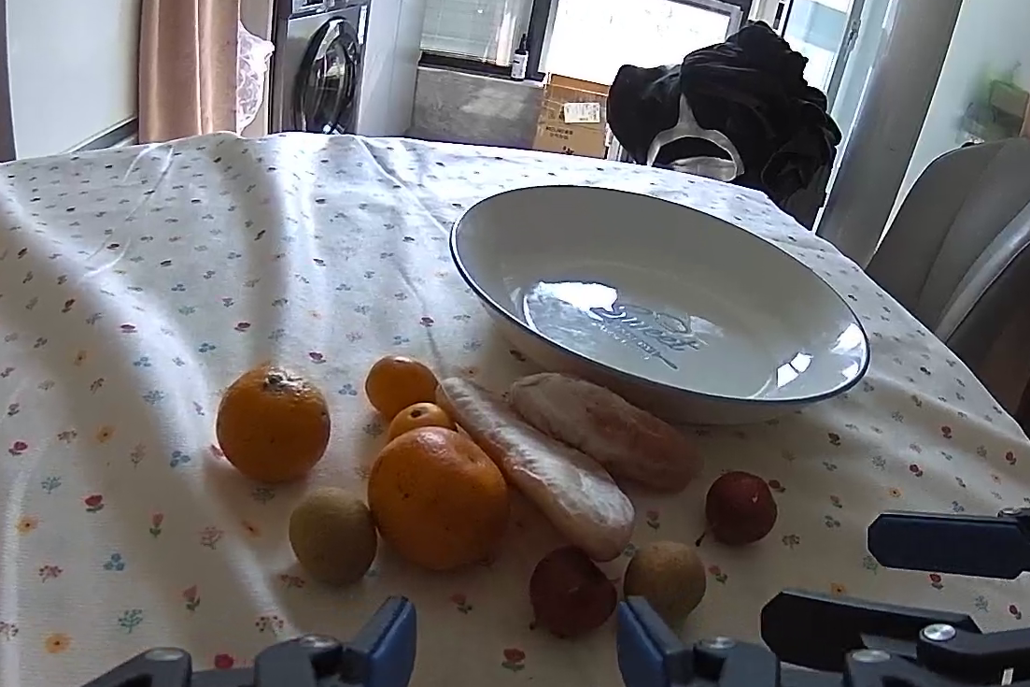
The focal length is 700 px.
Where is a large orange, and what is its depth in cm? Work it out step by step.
Location: (437, 495)
Opposite edges: (413, 430), (464, 566)
Size in pixels = sqrt((464 - 413)^2 + (566 - 430)^2) = 145 px
Actual size ≈ 4.2 cm
Distance from the camera = focal length * actual size / size in pixels = 700 * 4.2 / 145 = 20.3 cm
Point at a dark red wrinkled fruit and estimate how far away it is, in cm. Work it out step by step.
Location: (739, 500)
Opposite edges: (741, 472), (741, 544)
Size in pixels = 544 - 472 = 72 px
Actual size ≈ 2.6 cm
Distance from the camera = focal length * actual size / size in pixels = 700 * 2.6 / 72 = 25.3 cm
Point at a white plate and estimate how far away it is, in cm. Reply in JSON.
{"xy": [670, 306], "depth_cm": 36.8}
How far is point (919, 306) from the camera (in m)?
1.12
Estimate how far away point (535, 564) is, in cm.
22.0
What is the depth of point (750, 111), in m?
1.11
